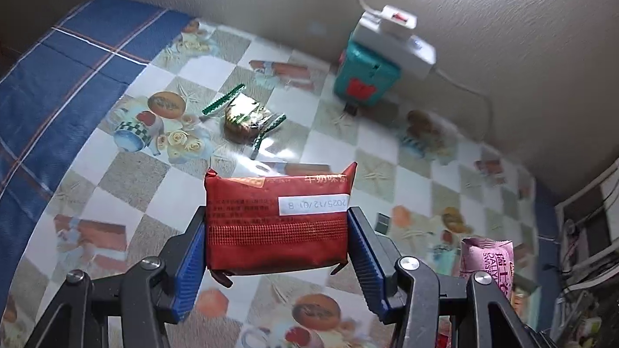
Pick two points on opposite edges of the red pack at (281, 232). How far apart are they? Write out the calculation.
Real size ≈ 3.9 cm
Edge pixels: (279, 176), (283, 271)
Size in pixels = √((283 − 279)² + (271 − 176)²) = 95 px
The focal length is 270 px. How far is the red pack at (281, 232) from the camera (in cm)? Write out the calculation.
Distance = focal length × real size / size in pixels = 270 × 3.9 / 95 = 11.1 cm
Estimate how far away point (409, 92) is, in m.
0.42
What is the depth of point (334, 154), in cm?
33.4
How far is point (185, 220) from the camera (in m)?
0.25
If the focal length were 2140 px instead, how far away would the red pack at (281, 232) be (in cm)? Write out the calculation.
Distance = focal length × real size / size in pixels = 2140 × 3.9 / 95 = 87.9 cm
